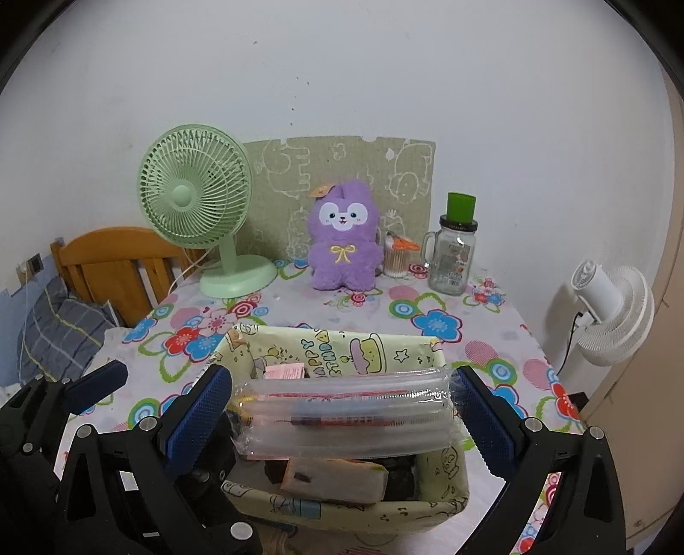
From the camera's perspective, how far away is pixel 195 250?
59.2cm

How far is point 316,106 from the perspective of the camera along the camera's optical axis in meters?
0.444

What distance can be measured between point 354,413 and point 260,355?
17.4cm

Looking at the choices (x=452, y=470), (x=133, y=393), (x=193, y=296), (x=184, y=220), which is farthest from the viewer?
(x=193, y=296)

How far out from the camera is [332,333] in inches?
9.07

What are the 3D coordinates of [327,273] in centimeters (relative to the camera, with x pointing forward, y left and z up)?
(47.3, 2.2, 3.4)

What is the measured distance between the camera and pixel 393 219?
55.7 cm

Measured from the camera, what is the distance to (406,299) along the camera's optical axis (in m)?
0.464

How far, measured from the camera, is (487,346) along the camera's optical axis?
0.343 m

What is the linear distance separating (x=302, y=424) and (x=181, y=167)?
39.5 centimetres

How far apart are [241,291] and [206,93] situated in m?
0.481

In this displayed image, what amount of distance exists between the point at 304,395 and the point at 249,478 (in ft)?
0.540

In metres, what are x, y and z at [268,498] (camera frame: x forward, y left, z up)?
(0.105, 0.038, -0.110)

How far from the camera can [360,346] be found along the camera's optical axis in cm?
22.9

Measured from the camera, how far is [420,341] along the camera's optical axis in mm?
223

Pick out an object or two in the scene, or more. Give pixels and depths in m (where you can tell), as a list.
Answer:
- yellow cartoon-print box (342,508): 0.102 m
- green lid (461,208): 0.400 m
- clear plastic packet (346,416)
- purple plush (344,241): 0.464 m
- pink packet (284,370): 0.225 m
- tissue pack (338,474): 0.114 m

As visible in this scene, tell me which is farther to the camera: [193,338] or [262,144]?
[262,144]

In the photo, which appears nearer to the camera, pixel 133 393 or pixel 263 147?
pixel 133 393
